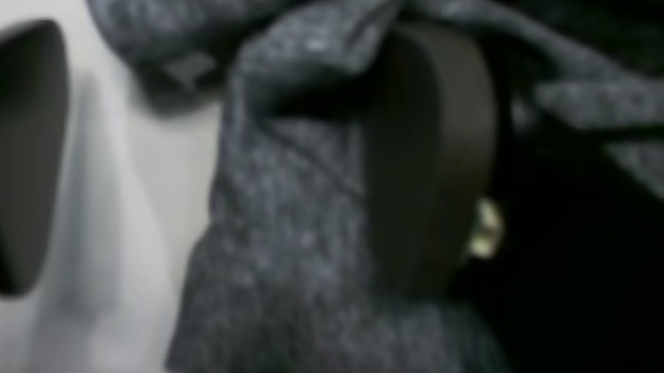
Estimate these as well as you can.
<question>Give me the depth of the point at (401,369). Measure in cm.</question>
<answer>12.1 cm.</answer>
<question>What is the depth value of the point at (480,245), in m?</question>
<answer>0.085 m.</answer>
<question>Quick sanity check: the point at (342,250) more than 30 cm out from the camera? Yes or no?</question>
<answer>No.</answer>
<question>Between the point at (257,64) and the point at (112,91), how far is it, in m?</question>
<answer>0.035 m.</answer>
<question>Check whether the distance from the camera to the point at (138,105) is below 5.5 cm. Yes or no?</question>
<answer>No.</answer>
